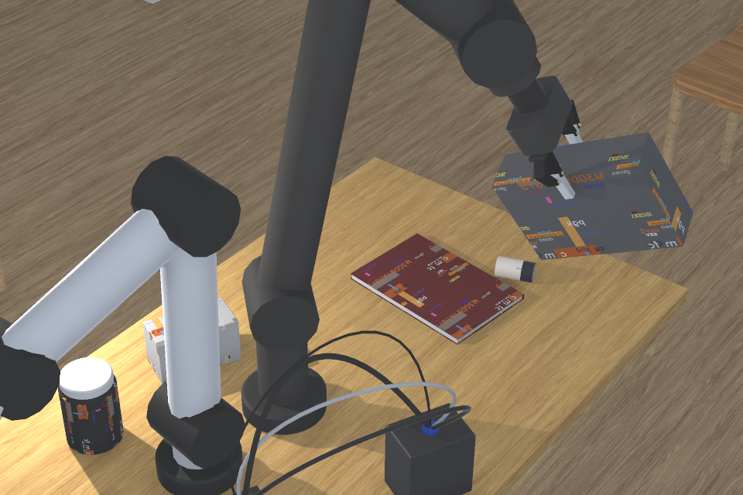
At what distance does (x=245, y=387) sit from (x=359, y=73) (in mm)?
2618

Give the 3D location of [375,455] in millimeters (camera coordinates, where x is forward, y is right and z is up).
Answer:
(1841, 6, -284)

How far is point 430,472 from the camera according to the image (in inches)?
67.87

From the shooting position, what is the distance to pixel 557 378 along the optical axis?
1.97 metres

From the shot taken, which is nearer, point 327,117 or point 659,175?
point 327,117

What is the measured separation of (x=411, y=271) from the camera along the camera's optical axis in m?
2.15

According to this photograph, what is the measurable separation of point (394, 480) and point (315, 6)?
630mm

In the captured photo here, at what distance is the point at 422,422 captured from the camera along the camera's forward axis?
67.85 inches

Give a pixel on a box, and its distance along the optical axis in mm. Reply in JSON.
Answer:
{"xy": [604, 201], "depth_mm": 1744}

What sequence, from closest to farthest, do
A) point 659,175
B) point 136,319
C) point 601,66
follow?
point 659,175 → point 136,319 → point 601,66

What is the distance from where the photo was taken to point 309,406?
6.125 feet

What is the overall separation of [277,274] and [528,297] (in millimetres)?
535

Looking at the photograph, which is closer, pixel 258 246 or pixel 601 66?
pixel 258 246

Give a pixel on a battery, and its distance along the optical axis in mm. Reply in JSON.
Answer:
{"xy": [515, 269], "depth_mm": 2137}

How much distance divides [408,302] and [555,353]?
0.24m

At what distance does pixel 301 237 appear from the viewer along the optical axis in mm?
1704

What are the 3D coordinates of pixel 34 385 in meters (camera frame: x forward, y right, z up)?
(1.583, -0.396, -0.162)

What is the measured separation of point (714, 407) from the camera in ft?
10.26

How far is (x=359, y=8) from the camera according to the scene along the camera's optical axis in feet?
5.04
